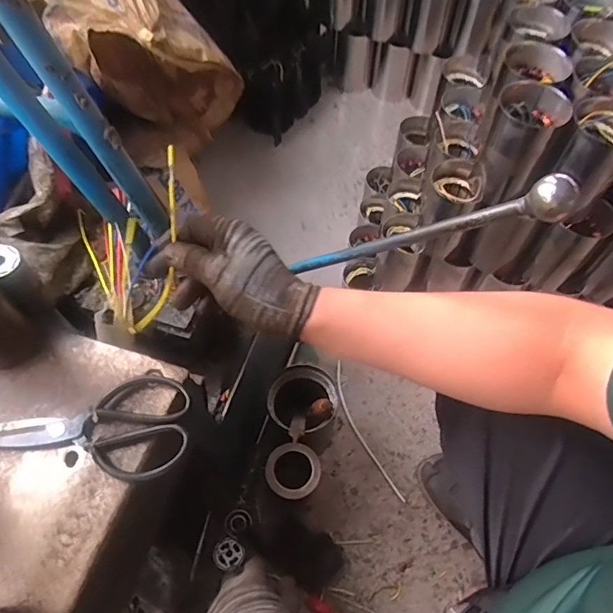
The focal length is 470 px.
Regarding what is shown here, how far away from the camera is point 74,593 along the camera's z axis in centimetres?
37.4

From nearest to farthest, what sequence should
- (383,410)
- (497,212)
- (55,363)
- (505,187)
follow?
1. (497,212)
2. (55,363)
3. (505,187)
4. (383,410)

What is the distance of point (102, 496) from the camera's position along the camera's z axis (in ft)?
1.372

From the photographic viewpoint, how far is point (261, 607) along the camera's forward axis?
40.6 centimetres

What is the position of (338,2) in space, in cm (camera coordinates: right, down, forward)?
(9.2, -81.0, 137.5)

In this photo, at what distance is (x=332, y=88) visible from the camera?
150.4cm

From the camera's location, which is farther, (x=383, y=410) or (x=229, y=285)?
(x=383, y=410)

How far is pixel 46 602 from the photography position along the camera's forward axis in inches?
14.54

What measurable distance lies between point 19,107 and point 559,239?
0.682m

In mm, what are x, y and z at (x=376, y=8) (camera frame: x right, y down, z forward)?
(192, -786, 1352)

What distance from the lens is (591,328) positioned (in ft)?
1.181

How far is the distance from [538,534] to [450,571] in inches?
14.96

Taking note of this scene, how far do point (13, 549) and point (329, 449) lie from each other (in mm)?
574

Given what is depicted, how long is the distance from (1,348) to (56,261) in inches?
8.32

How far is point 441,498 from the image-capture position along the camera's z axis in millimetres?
783

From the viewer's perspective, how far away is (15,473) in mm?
430

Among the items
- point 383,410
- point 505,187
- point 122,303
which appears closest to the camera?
point 122,303

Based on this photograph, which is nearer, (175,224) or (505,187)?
(175,224)

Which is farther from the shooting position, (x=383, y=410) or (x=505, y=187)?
(x=383, y=410)

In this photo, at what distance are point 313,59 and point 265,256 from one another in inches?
47.84

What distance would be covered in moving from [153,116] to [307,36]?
62.0cm

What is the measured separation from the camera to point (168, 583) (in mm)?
681

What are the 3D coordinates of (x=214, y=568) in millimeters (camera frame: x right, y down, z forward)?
(-155, 444, 755)
